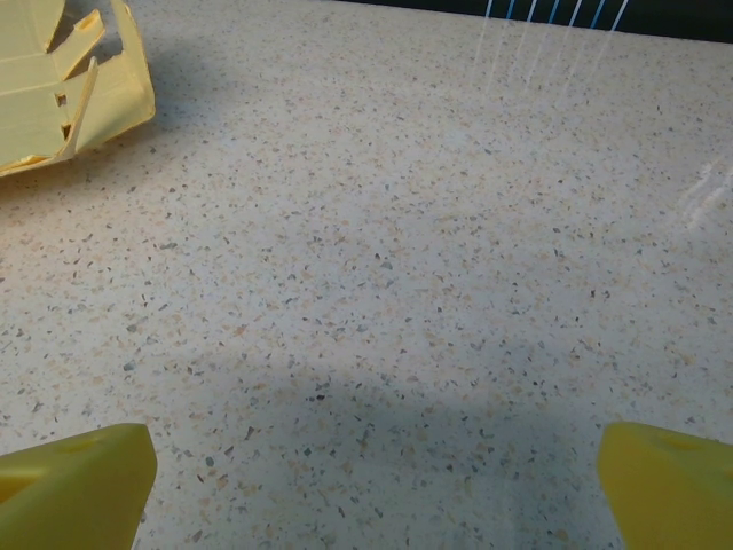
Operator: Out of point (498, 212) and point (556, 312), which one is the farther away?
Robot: point (498, 212)
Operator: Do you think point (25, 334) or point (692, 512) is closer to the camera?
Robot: point (692, 512)
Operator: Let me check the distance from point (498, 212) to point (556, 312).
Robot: 63mm
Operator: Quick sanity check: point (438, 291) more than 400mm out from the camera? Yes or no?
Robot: no
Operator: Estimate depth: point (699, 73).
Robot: 336mm
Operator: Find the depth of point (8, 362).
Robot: 169mm
